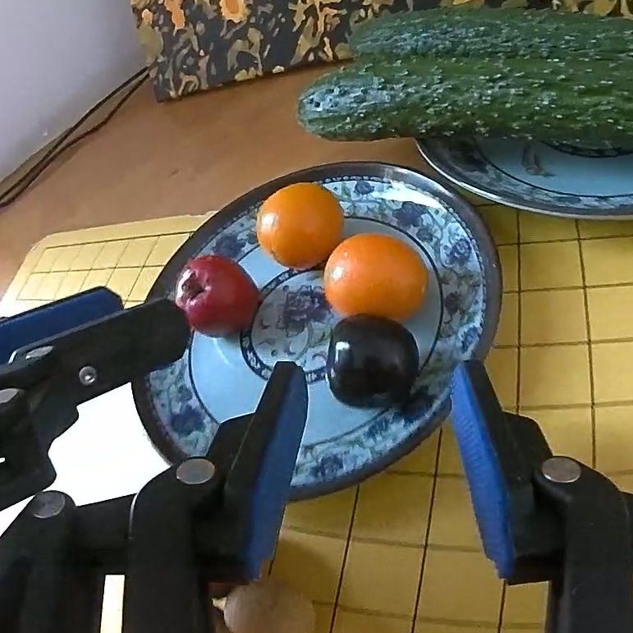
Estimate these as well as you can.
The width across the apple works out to three centimetres.
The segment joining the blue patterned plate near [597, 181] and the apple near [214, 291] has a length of sixteen centimetres.
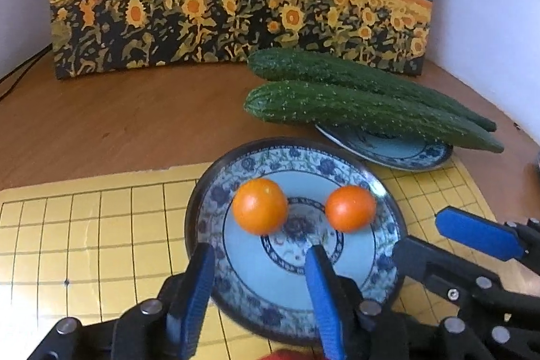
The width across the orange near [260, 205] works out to three centimetres.
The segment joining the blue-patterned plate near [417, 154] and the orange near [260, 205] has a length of eighteen centimetres.
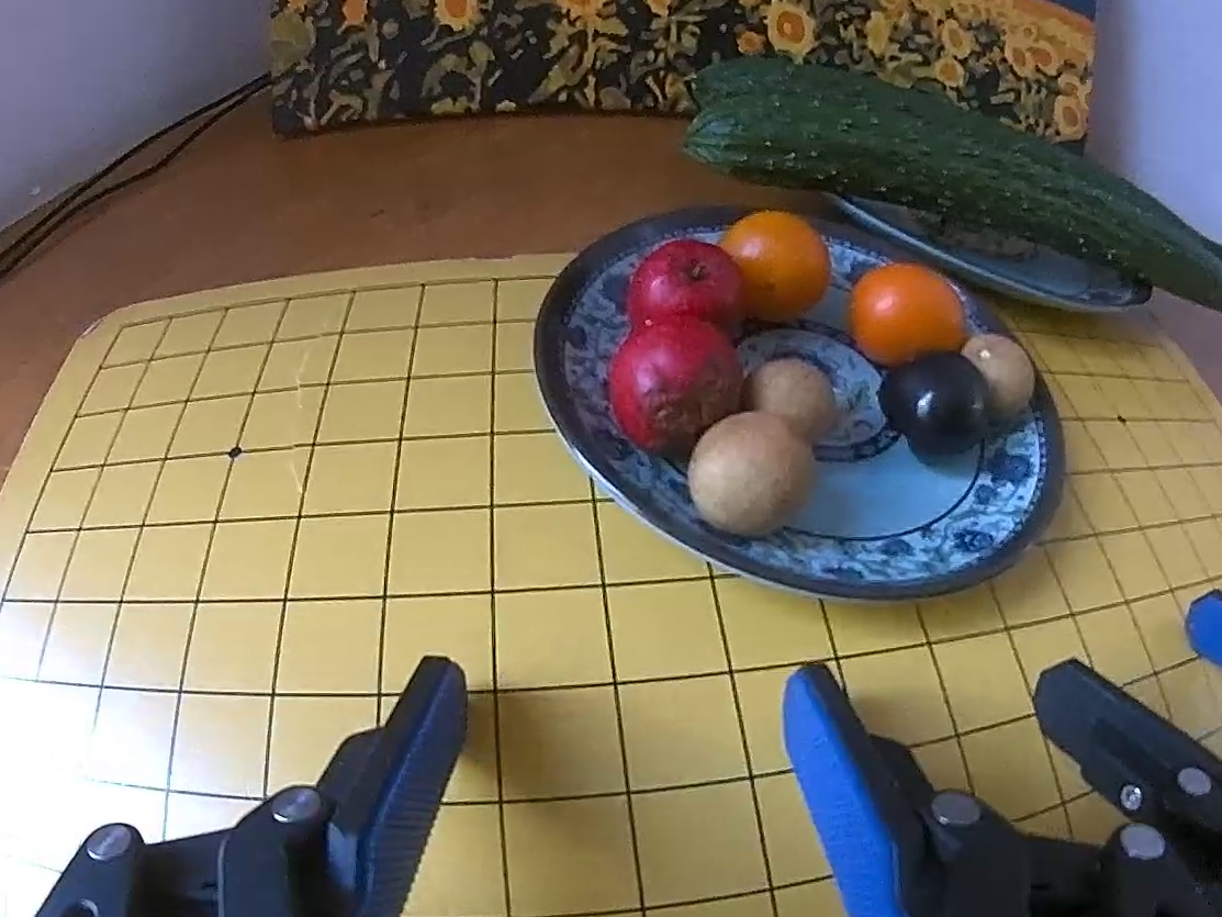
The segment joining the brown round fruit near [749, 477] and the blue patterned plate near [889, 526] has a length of four centimetres.
